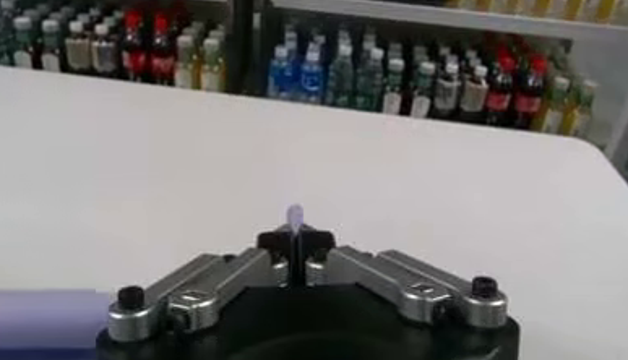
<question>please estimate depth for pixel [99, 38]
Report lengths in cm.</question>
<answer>134.7 centimeters</answer>
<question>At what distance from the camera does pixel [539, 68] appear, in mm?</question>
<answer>1368 millimeters</answer>
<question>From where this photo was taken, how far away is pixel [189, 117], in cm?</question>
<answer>52.3 centimeters</answer>
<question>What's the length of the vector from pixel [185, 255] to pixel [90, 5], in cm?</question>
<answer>137.1 centimeters</answer>
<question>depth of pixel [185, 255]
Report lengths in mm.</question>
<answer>365 millimeters</answer>
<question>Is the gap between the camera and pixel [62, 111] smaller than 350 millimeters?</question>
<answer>Nope</answer>
